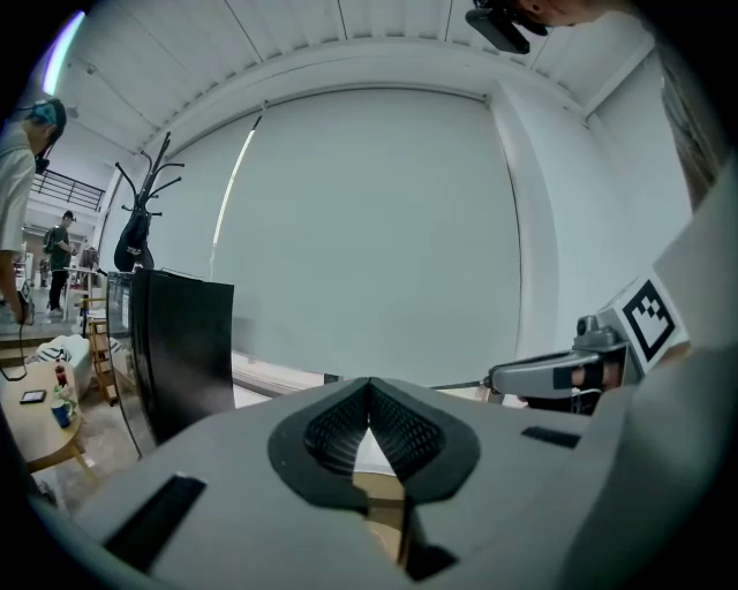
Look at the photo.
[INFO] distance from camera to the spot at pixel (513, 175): 73.4 cm
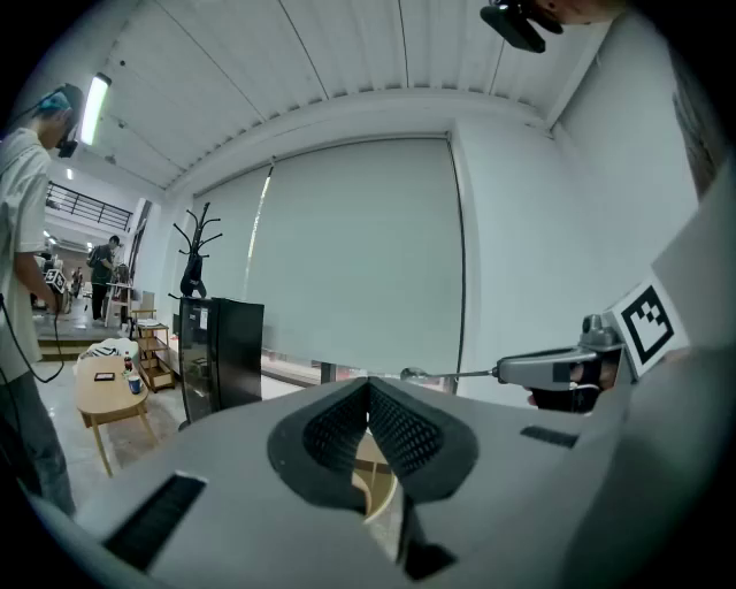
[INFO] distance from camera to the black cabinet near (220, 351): 73.4 cm
